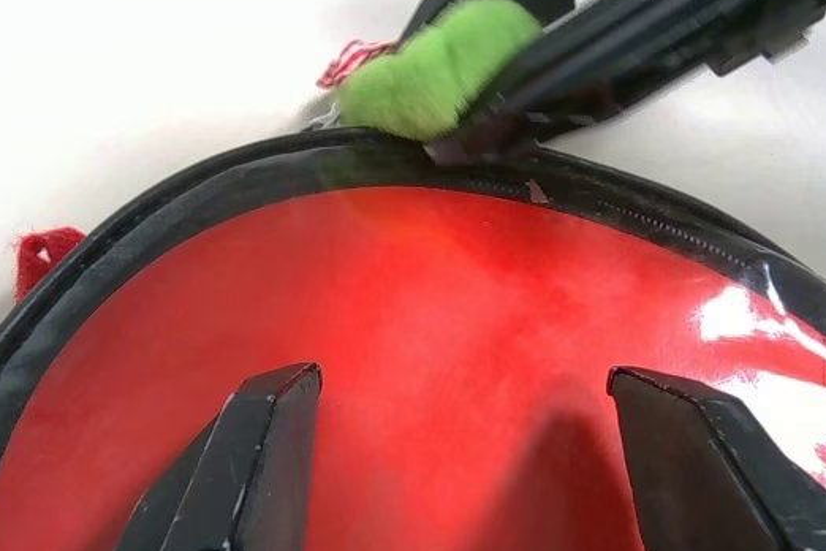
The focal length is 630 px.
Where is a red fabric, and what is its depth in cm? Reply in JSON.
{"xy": [41, 250], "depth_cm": 11.8}
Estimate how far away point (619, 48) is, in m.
0.11
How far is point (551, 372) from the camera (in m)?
0.12
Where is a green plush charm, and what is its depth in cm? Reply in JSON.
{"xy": [413, 92], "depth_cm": 12.3}
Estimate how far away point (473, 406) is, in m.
0.12
